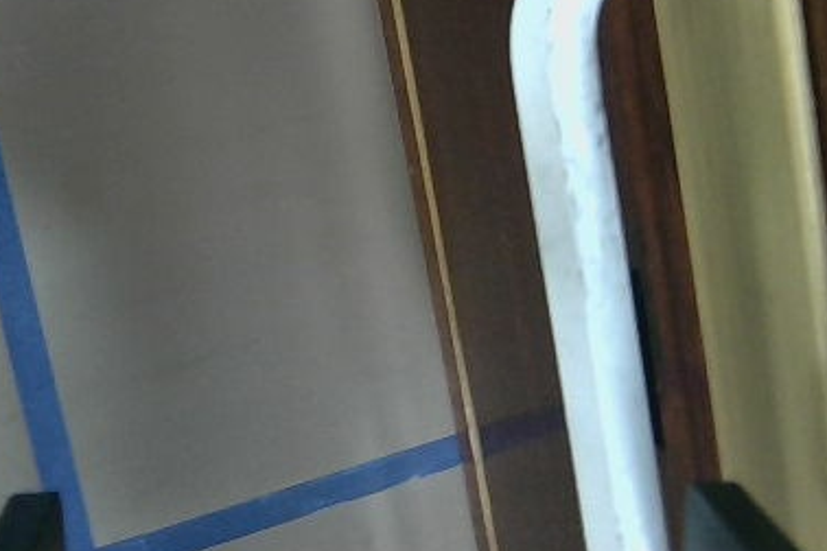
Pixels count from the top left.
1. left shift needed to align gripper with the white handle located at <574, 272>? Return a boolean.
False
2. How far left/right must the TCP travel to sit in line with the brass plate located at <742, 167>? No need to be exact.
6 centimeters right
